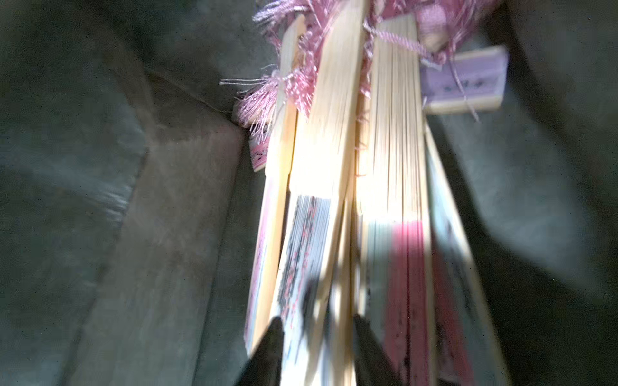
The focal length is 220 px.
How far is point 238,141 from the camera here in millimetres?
207

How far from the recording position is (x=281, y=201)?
14.4 cm

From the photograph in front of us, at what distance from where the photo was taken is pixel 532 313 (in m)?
0.101

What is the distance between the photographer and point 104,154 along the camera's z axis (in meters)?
0.105

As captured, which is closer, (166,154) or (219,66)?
(166,154)

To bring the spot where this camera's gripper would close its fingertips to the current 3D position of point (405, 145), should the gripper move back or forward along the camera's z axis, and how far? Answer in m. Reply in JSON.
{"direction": "forward", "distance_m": 0.021}

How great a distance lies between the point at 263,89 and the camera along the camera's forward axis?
18.7cm

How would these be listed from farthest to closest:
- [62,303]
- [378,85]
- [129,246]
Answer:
[378,85] > [129,246] > [62,303]

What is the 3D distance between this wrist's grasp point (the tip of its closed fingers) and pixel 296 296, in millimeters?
16

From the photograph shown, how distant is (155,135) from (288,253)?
10.1 cm

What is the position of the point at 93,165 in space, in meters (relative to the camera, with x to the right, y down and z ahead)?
(-0.102, -0.015, 0.101)

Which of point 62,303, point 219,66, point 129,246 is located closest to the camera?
point 62,303

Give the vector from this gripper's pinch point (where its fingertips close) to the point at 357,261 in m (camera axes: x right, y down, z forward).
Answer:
(0.023, -0.021, 0.016)

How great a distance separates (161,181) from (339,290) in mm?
116

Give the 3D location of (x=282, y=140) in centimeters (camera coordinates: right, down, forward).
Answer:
(-2.0, -3.7, 14.9)

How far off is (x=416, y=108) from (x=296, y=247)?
3.77 inches

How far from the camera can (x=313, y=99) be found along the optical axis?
0.137 metres

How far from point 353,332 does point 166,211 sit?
12.1cm

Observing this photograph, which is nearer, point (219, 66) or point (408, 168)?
point (408, 168)

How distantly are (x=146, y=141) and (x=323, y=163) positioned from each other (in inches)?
3.93

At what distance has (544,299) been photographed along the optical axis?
10.0 cm

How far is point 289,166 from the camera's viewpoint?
0.489 ft

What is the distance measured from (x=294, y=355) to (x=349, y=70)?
14.4cm

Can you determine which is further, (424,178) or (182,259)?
(182,259)

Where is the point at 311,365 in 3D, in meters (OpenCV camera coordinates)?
(0.000, 0.070, 0.097)

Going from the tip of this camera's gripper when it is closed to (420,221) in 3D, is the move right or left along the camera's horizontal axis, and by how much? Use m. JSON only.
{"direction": "right", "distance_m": 0.052}

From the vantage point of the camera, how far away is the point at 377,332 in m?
0.099
